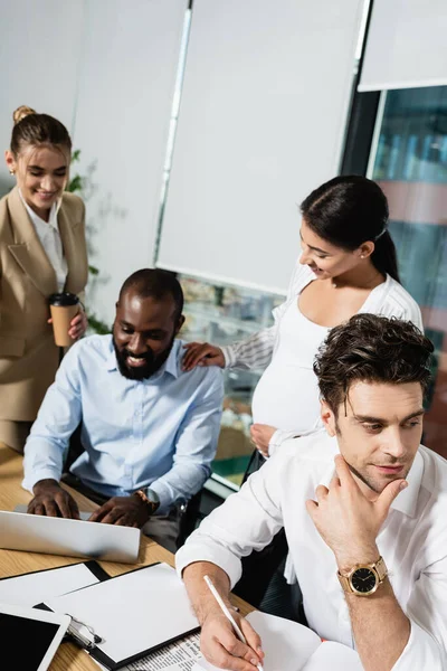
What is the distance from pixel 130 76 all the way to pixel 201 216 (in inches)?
44.2

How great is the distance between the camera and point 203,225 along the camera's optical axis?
379cm

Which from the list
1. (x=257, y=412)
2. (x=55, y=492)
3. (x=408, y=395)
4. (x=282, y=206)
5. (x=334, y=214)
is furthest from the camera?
(x=282, y=206)

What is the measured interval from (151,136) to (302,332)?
2419 mm

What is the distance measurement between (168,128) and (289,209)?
1.14 metres

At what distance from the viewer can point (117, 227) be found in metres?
4.36

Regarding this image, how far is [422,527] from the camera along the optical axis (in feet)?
4.11

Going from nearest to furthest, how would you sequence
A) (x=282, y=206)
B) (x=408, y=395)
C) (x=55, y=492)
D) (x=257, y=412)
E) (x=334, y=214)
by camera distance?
(x=408, y=395), (x=55, y=492), (x=334, y=214), (x=257, y=412), (x=282, y=206)

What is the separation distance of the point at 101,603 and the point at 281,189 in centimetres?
247

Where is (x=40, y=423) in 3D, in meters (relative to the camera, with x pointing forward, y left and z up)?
(2.01, 0.54, -0.26)

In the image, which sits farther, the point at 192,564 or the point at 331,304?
the point at 331,304

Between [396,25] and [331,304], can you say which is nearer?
[331,304]

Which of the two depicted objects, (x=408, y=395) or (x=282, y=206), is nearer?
(x=408, y=395)

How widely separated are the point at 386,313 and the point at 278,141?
1.66 meters

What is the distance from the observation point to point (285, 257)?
332 centimetres

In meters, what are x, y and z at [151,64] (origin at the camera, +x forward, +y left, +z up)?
(4.09, 0.43, 1.63)

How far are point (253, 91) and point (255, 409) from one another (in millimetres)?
1920

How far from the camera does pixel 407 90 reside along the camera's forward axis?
9.60 feet

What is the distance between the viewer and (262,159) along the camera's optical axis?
3.42 m

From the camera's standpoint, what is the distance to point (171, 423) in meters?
2.04

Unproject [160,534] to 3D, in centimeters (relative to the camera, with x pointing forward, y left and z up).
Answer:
(182, 17, -53)

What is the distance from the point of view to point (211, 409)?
2078mm

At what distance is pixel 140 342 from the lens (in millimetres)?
1933
